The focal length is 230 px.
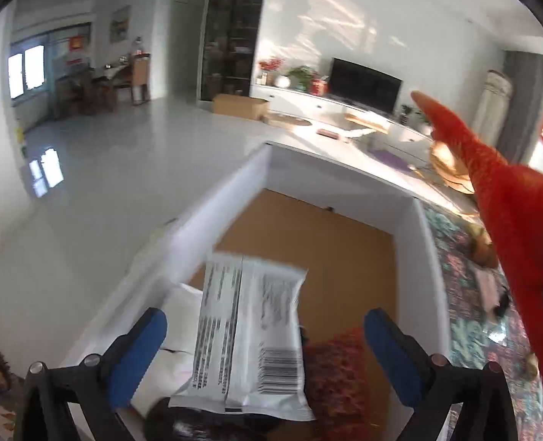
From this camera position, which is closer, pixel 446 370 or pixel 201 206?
pixel 446 370

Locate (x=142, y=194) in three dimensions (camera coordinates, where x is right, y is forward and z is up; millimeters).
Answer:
(-875, 1432, 194)

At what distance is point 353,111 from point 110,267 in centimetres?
278.9

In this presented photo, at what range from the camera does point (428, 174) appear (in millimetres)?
2101

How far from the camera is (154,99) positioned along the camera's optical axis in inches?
131.71

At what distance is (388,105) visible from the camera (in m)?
2.386

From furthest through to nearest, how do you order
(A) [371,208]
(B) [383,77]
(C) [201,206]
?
(B) [383,77] → (A) [371,208] → (C) [201,206]

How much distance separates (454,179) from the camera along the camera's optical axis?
1.574 m

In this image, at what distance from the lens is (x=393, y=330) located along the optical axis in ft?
0.265

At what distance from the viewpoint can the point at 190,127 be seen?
95.00 inches

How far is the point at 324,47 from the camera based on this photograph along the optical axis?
7.560 ft

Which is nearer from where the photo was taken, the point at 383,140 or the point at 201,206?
the point at 201,206

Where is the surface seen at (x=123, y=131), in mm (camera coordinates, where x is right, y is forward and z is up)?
(-1749, 2278, 1116)

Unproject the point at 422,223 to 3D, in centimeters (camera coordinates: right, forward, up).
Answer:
(24.3, 32.2, 0.0)

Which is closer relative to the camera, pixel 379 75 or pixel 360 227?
pixel 360 227

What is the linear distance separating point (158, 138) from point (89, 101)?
241.8 centimetres

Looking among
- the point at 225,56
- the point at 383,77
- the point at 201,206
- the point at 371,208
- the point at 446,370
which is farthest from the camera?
the point at 225,56

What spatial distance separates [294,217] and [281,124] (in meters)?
2.384

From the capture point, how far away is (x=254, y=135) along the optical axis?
229.3 centimetres

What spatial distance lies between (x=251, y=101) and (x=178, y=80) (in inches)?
79.57

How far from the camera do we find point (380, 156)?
2381 mm

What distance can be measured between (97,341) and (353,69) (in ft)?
10.253

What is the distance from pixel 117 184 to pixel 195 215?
1.652 m
